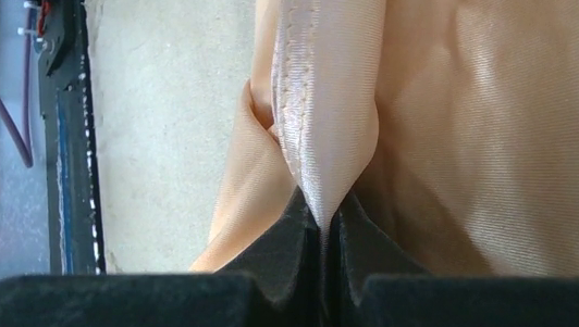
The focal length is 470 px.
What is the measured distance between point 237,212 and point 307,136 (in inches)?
2.05

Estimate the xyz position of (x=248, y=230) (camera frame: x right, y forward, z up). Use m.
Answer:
(-0.012, 0.147, -0.020)

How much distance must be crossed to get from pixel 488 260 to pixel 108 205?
29.2 cm

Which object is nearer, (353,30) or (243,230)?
(353,30)

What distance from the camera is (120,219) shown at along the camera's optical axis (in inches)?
12.79

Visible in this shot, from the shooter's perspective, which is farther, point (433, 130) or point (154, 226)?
point (154, 226)

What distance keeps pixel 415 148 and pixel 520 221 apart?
33 millimetres

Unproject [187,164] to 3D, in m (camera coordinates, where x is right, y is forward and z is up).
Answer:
(-0.051, 0.247, 0.000)

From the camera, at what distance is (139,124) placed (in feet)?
0.991

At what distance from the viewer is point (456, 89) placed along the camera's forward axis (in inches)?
4.58

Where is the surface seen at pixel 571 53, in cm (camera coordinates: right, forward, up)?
(6.0, 9.5, 2.3)

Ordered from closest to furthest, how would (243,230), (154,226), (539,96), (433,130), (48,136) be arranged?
1. (539,96)
2. (433,130)
3. (243,230)
4. (154,226)
5. (48,136)

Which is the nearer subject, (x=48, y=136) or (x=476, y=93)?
(x=476, y=93)

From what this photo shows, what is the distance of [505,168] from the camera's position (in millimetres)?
106

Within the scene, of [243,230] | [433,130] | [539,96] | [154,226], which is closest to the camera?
[539,96]

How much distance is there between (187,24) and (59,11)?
0.779ft

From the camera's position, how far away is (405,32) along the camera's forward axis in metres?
0.128

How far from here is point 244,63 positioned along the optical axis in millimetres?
207

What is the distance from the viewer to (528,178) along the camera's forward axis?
102 millimetres

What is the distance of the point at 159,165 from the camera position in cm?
27.5

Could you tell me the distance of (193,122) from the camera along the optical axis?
24.3 cm

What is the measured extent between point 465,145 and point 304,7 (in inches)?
2.04

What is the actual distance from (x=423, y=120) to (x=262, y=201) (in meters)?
0.054
